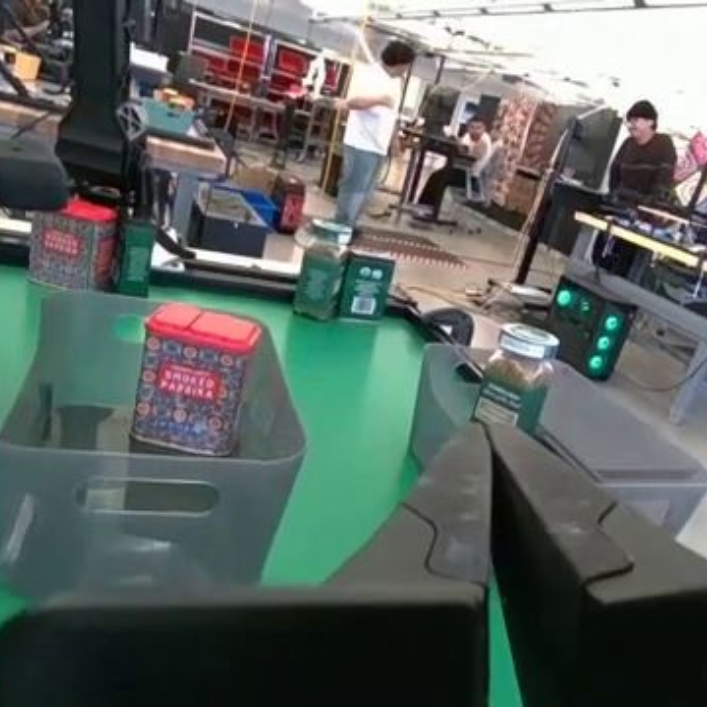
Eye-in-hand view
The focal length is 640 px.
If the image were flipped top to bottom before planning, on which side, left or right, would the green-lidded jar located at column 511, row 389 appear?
right
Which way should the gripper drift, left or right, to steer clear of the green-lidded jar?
left
